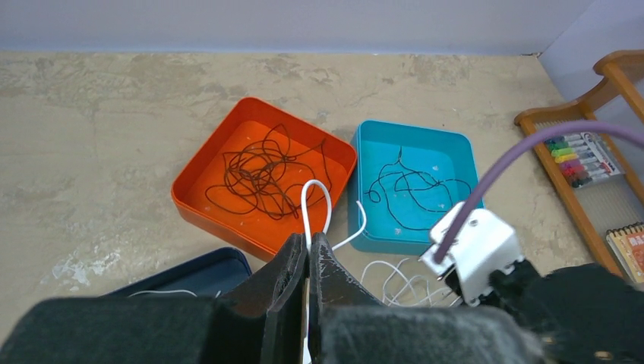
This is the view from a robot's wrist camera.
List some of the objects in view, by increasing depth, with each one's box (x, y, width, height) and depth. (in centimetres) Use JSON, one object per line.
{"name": "dark blue plastic tray", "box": [108, 247, 144, 50], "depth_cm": 40.0}
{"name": "orange plastic bin", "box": [172, 97, 185, 164], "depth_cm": 43.6}
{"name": "black cord", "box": [204, 124, 129, 96], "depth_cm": 46.6}
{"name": "light blue plastic bin", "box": [348, 121, 130, 134], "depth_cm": 47.7}
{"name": "wooden rack", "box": [515, 50, 129, 227], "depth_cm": 57.4}
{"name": "marker pen set", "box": [545, 133, 76, 55], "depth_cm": 57.8}

